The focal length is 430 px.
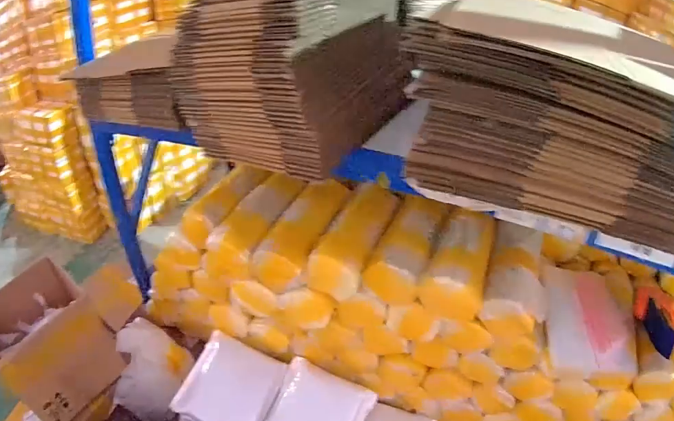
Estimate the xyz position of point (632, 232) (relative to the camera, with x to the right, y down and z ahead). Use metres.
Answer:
(0.338, 0.013, 0.402)

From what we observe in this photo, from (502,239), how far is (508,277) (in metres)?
0.078

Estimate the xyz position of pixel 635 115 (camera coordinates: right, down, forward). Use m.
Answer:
(0.256, -0.094, 0.299)

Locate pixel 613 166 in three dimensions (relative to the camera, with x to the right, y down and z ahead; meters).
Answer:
(0.276, -0.054, 0.363)

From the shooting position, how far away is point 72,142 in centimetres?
200.7

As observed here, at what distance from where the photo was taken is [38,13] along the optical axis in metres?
3.293

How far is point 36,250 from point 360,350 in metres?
2.811

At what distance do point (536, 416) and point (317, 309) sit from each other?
47.5 cm

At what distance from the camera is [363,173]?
586 mm

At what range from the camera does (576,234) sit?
501 millimetres

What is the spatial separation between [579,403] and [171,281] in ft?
2.844

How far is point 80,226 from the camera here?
2.249m

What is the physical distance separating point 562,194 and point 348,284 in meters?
0.373

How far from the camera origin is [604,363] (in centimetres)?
56.0

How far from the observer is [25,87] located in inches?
76.99

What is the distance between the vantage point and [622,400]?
1.865 feet

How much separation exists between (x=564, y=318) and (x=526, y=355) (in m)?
0.099

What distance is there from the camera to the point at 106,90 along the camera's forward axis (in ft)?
2.192
